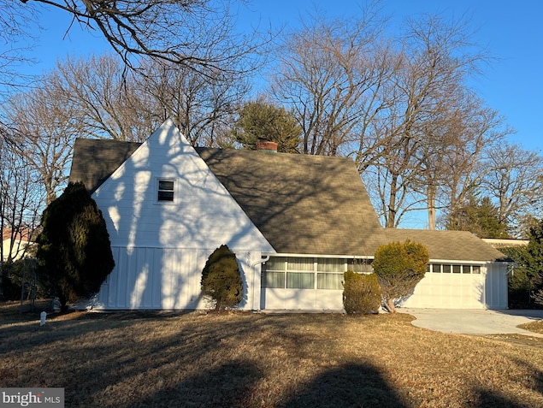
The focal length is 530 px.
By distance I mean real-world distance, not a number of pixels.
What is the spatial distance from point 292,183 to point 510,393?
1527 cm

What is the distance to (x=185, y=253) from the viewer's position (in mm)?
17653

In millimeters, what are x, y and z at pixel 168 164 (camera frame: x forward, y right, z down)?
(17967, -3500, -1342)

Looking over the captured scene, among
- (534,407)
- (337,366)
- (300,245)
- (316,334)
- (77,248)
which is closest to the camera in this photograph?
(534,407)

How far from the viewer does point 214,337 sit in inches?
421

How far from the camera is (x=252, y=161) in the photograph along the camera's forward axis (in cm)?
2245

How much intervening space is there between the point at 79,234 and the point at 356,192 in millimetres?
11387

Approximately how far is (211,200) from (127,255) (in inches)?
130

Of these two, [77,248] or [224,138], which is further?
[224,138]

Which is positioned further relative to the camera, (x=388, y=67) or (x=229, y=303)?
(x=388, y=67)

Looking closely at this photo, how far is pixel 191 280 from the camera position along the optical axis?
58.0 feet

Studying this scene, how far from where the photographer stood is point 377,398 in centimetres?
661

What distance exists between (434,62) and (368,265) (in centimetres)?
1852

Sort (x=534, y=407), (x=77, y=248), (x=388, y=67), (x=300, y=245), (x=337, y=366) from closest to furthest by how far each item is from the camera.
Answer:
(x=534, y=407) < (x=337, y=366) < (x=77, y=248) < (x=300, y=245) < (x=388, y=67)

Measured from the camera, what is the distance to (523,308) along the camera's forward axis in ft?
78.5

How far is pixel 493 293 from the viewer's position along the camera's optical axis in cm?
2307

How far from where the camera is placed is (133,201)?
17.5 m

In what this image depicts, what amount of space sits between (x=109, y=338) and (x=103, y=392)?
13.4 feet

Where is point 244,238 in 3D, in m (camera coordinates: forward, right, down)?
(18.00, -0.93, 1.17)

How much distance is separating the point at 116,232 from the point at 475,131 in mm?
27110

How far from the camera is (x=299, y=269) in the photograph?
1917 cm

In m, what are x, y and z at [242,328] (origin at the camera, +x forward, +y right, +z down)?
(12.14, -0.67, 2.88)
